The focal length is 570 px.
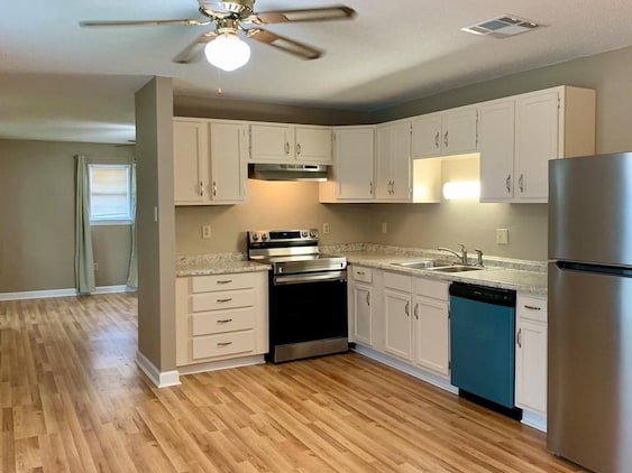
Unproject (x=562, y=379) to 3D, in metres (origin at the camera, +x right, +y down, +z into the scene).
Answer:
(1.34, 0.77, 3.03)

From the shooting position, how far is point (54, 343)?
5.91m

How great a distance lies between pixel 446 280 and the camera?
13.4 feet

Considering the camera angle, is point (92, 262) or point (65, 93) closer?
point (65, 93)

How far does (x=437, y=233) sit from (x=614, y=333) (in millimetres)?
2424

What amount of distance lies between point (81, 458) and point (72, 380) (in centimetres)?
161

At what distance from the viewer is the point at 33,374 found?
4.83 metres

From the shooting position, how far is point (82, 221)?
28.7 ft

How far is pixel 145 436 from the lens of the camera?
3.50 m

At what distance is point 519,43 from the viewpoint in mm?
3373

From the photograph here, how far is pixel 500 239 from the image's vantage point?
4386 millimetres

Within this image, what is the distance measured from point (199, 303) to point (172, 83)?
1.77 metres

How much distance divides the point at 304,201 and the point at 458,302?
222 centimetres

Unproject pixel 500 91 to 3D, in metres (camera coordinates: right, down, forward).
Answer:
(1.43, -1.13, 4.34)

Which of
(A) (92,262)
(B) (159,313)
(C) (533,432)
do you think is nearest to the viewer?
(C) (533,432)

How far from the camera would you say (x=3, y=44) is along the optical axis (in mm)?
3399

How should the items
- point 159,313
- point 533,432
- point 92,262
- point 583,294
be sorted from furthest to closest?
1. point 92,262
2. point 159,313
3. point 533,432
4. point 583,294

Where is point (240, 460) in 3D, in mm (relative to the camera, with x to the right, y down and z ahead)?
(-416, 1242, 3164)

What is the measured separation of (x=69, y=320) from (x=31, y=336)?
0.88 m

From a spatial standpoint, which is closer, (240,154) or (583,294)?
(583,294)

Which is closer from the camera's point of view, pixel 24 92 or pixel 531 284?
pixel 531 284

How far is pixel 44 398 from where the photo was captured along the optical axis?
4.24m

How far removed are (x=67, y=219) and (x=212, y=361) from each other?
201 inches
